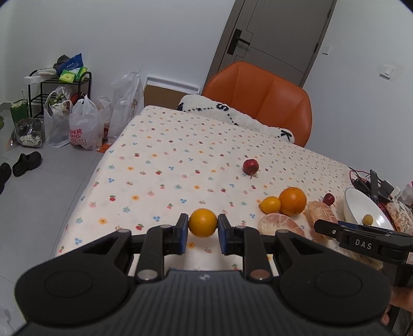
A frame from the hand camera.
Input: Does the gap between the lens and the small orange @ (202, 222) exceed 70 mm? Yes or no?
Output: yes
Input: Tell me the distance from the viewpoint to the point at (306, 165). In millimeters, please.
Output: 428 mm
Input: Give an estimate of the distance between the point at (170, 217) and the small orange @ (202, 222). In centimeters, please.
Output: 6.2 cm
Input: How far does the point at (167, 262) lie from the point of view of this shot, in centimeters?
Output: 15.6 cm
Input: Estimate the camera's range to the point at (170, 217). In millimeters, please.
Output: 197 mm
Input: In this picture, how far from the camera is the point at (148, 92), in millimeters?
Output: 1433 mm
